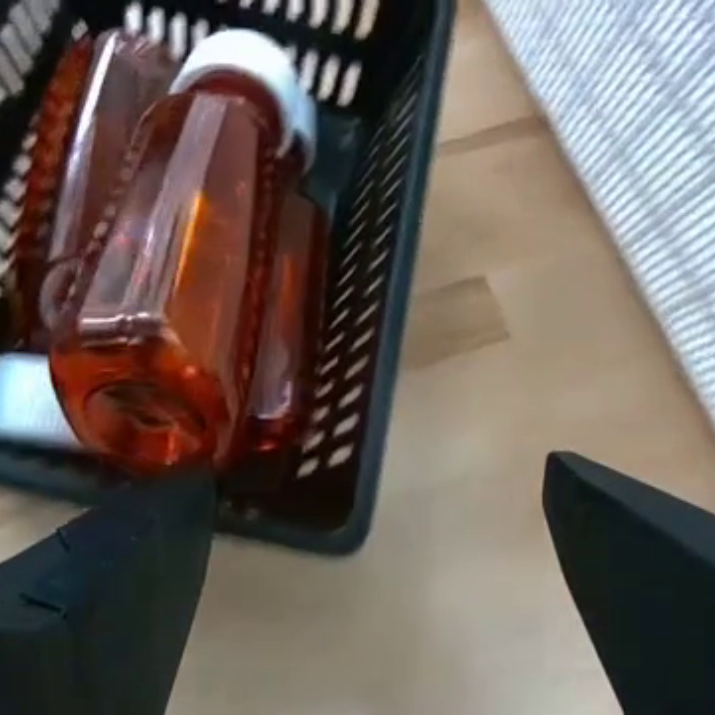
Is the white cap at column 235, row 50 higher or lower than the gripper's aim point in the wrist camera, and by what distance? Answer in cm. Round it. up by 7
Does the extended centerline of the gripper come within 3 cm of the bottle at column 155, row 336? No
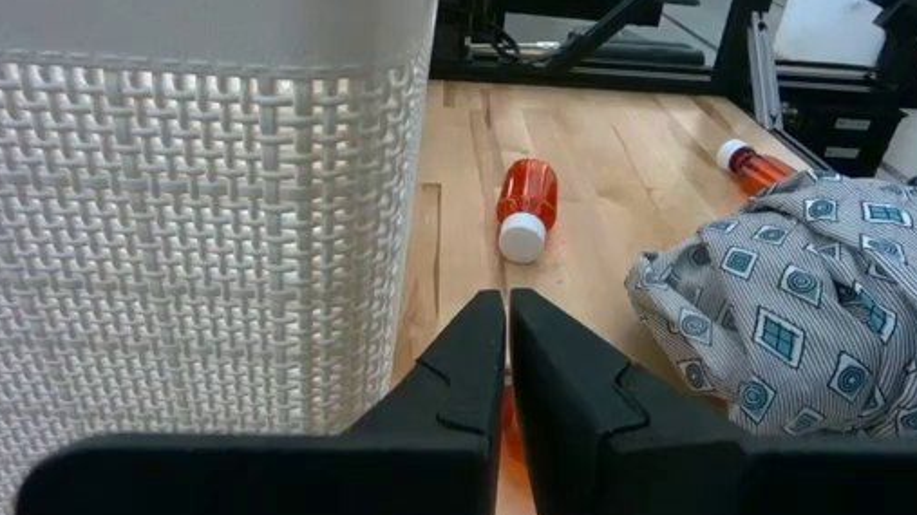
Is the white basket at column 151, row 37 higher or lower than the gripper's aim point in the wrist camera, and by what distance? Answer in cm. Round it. up by 5
